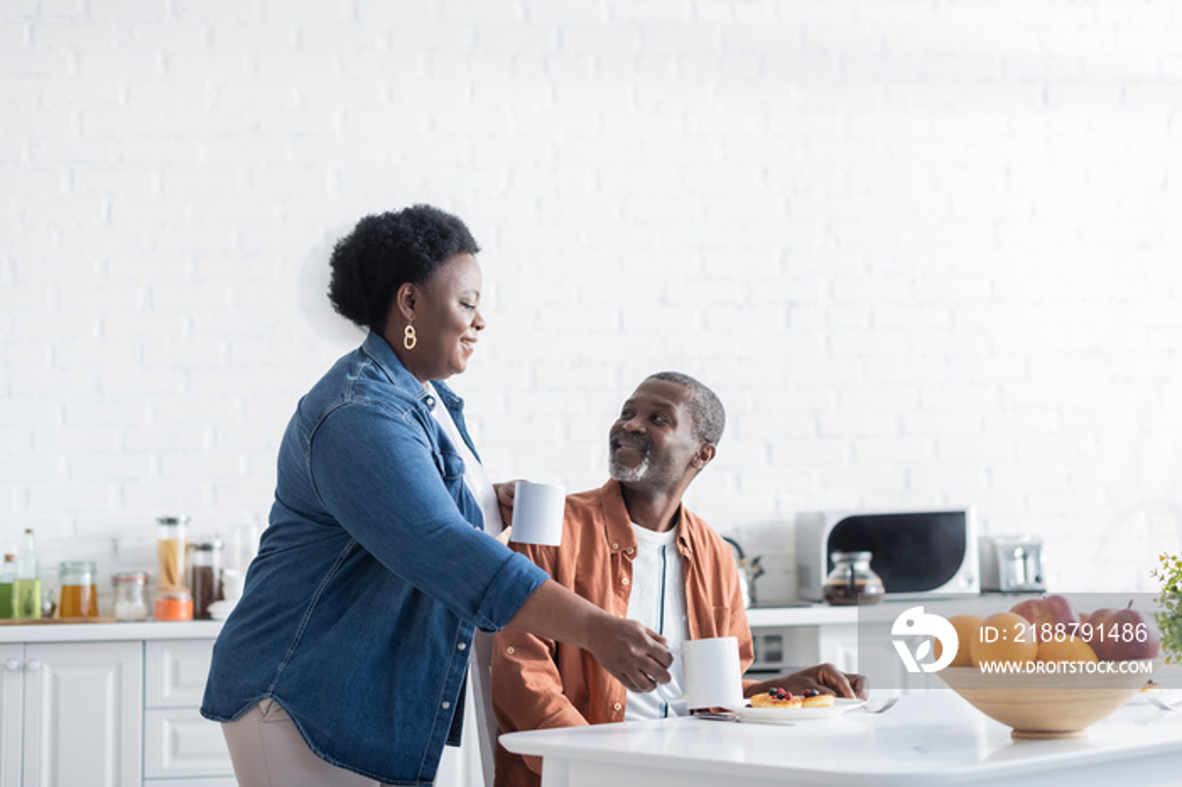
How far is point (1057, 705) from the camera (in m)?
1.36
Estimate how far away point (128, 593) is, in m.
3.31
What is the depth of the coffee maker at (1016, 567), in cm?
379.5
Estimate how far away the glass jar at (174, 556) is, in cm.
338.7
